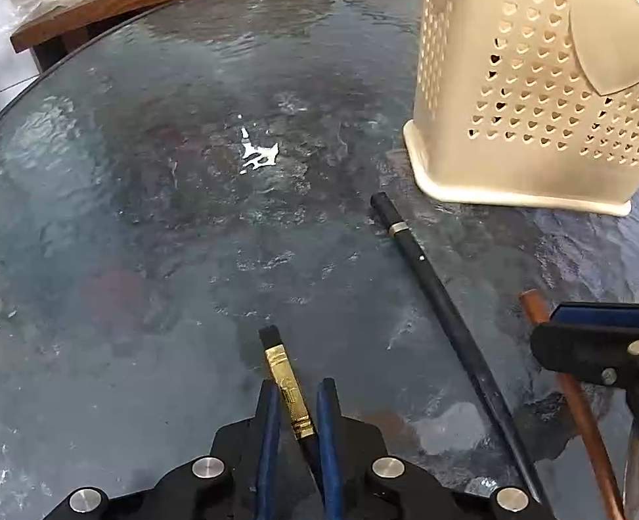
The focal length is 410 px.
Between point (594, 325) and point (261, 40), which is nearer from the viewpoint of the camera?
point (594, 325)

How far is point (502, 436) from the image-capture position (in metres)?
0.118

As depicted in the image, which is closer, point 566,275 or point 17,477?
point 17,477

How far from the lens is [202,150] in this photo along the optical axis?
205 mm

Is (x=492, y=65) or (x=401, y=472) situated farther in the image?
(x=492, y=65)

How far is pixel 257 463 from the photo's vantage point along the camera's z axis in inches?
3.11

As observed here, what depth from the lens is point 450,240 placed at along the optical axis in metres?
0.169

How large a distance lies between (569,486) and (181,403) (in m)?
0.143

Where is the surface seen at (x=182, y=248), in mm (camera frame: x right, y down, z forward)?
(-59, -5, 167)

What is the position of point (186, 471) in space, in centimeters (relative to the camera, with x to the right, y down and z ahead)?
(-2.8, 4.4, 7.3)

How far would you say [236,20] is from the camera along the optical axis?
0.327m

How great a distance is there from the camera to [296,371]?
0.135m

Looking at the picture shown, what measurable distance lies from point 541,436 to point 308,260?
0.372 feet

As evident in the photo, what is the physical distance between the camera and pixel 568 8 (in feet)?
0.316

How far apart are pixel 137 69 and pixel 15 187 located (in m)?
0.139

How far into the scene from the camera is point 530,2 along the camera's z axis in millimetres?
98

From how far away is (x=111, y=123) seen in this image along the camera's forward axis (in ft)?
0.749

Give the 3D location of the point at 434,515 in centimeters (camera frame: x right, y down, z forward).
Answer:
(2.2, 4.6, 6.0)

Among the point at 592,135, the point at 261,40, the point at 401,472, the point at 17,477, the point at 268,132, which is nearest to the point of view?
the point at 401,472

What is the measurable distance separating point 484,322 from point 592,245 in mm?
84

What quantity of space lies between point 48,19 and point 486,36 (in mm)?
670

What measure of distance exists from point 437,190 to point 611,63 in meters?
0.099

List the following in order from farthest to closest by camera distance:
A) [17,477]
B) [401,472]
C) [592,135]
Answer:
1. [592,135]
2. [17,477]
3. [401,472]
